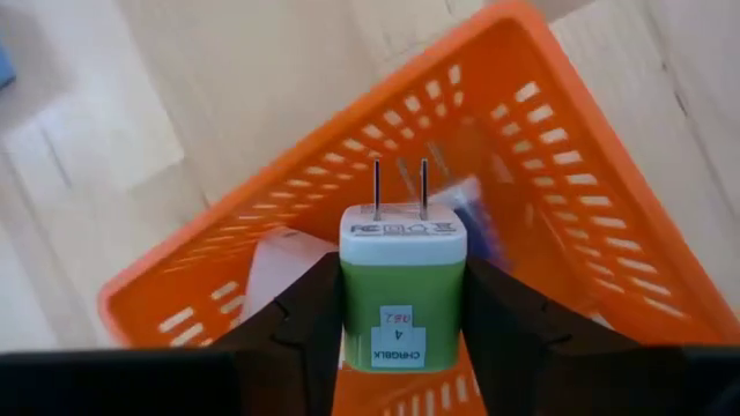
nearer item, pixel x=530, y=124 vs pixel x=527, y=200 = pixel x=530, y=124
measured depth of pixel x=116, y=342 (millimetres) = 189
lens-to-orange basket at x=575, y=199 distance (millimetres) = 116
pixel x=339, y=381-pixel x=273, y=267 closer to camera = pixel x=273, y=267
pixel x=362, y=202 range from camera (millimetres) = 155
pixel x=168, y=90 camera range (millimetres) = 167
